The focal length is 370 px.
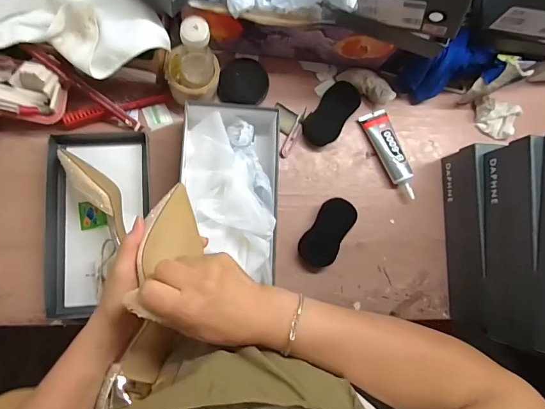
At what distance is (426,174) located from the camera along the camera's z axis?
2.396ft

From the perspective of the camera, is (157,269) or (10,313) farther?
(10,313)

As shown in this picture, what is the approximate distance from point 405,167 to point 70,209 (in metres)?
0.59

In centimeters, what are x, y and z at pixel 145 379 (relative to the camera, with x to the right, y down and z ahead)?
(-13.1, 17.9, 37.3)

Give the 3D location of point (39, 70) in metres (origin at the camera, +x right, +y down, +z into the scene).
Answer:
(-0.365, -0.211, 0.536)

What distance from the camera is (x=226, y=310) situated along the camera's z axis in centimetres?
31.6

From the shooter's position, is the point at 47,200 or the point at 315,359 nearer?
the point at 315,359

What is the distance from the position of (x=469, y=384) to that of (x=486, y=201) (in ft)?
1.28

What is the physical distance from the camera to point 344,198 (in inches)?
27.21

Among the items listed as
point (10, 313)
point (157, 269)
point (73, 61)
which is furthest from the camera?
point (10, 313)

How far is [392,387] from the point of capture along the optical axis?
0.33 meters

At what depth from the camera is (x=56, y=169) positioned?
0.59m

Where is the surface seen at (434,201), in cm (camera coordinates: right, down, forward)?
(30.1, -0.8, 72.7)

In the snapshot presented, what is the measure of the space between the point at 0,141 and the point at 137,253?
0.45 meters

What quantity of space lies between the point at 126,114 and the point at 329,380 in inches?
20.54

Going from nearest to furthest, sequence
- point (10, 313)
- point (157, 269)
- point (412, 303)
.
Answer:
point (157, 269)
point (10, 313)
point (412, 303)

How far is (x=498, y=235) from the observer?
0.60 meters

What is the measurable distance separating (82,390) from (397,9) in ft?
1.94

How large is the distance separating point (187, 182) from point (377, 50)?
40.2 centimetres

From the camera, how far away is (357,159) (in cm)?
71.1

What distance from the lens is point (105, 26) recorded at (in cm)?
50.3

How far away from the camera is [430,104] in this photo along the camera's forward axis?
74.1cm

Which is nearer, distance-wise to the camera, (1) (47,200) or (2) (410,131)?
(1) (47,200)
